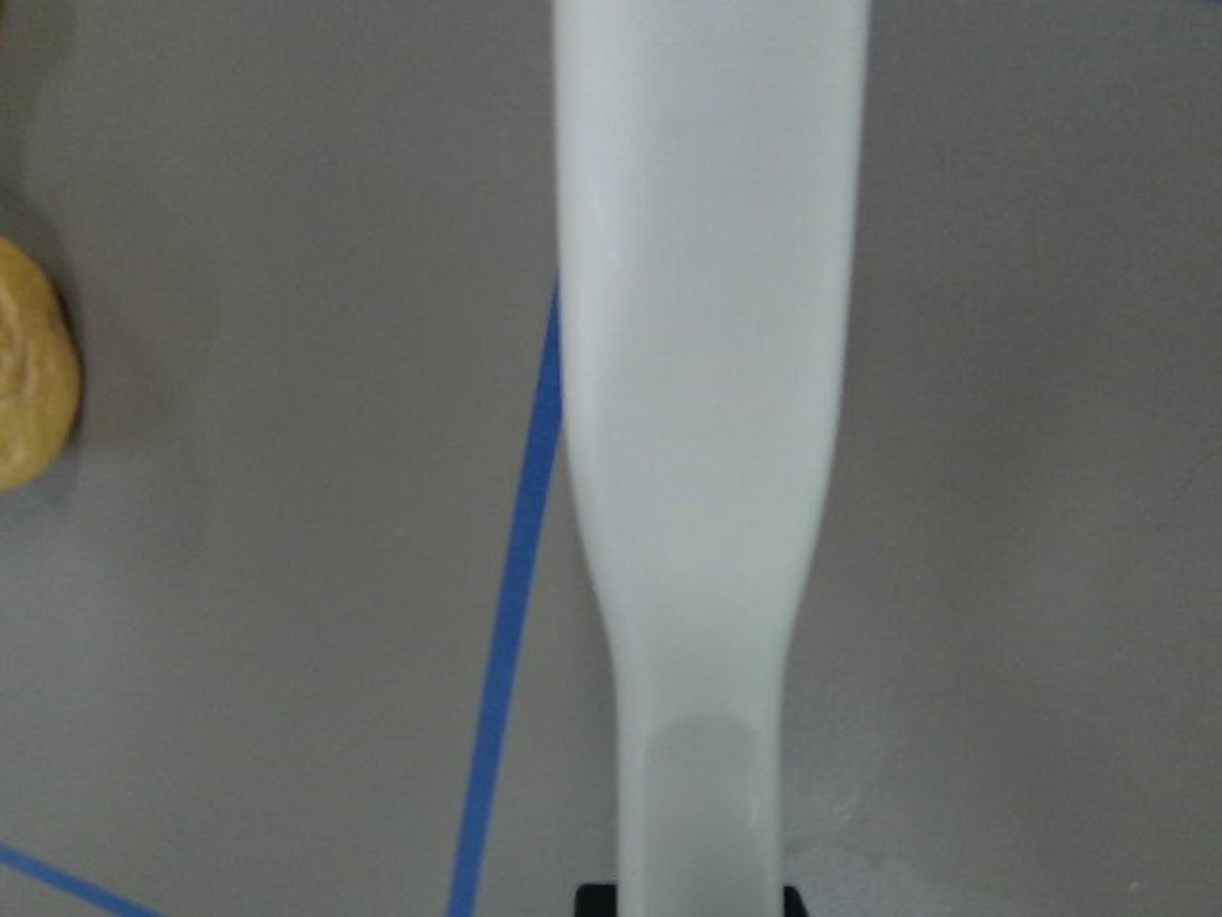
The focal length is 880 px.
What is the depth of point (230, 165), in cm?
28.7
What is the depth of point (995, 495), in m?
0.244
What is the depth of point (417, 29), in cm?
26.2
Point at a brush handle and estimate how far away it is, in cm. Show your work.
Position in the image: (711, 113)
Opposite edges: (569, 458), (829, 458)
Apparent span = 829 - 569 = 260 px
Physical span ≈ 4.3 cm
Depth = focal length × physical span / apparent span = 880 × 4.3 / 260 = 14.6 cm
